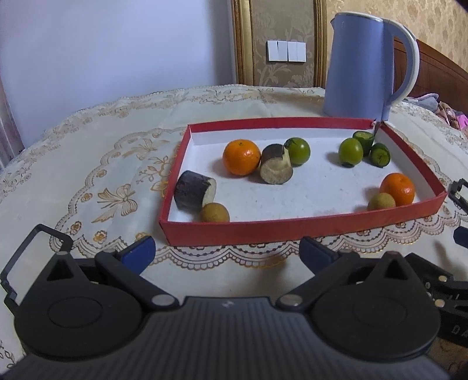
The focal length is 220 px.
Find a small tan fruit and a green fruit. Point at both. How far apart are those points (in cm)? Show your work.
Small tan fruit: pixel (213, 212), depth ≈ 18.0 cm
Green fruit: pixel (298, 148), depth ≈ 24.4 cm
Difference in the image plane ≈ 11.5 cm
Depth difference = 24.4 - 18.0 = 6.4 cm
Total distance = √(difference in the image plane² + depth difference²) = √(11.5² + 6.4²) = 13.2 cm
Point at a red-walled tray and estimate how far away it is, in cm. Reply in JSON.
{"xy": [324, 199], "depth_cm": 21.5}
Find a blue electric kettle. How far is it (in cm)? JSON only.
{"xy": [359, 77], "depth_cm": 30.9}
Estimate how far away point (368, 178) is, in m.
0.235
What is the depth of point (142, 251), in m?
0.116
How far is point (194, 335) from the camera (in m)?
0.046
